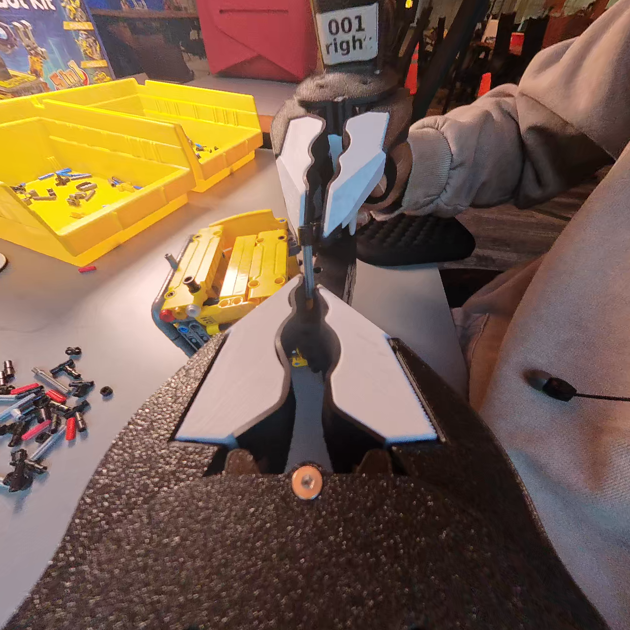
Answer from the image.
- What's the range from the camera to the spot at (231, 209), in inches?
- 16.6 inches
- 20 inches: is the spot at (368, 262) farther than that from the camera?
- No
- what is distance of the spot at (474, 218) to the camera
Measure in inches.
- 74.9 inches
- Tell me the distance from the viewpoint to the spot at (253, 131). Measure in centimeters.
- 52.1 centimeters
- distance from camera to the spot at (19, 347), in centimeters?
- 23.7 centimeters
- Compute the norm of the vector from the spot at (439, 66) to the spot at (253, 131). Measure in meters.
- 0.885 meters
